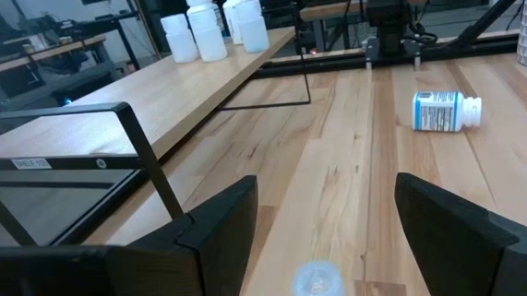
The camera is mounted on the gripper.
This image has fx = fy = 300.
What forward advance puts the fingertips level with the bottle located at (446,111)?
1: 11.2 in
2: 6.2 in
-> 1
How far laterally do the gripper fingers have to travel to be aligned with the bottle located at (446,111)?
1: right: 7.2 in
2: left: 7.2 in
-> 1
